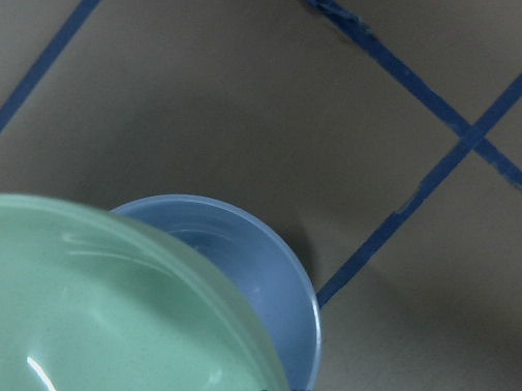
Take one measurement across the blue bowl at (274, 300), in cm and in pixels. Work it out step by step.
Actual size: about 11.1 cm
Edge pixels: (166, 195), (321, 347)
Size in pixels = sqrt((321 - 166)^2 + (347 - 195)^2) = 217 px
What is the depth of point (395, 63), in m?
0.295
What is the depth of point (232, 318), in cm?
16.3
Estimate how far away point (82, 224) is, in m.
0.170
